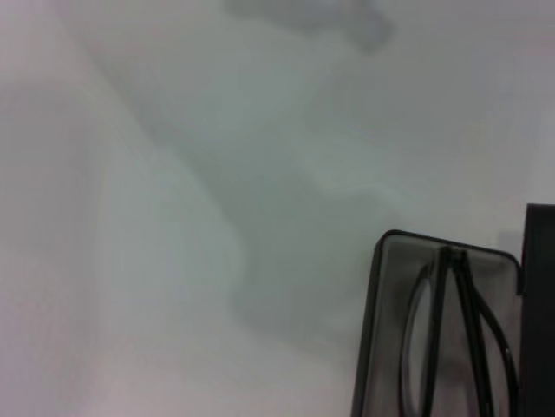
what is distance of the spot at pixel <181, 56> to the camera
292 mm

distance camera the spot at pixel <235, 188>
273 mm

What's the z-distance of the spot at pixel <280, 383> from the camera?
249 mm

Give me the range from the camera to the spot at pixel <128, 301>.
253 mm

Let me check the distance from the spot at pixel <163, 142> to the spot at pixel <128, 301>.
84 mm

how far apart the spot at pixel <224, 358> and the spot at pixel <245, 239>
59 mm

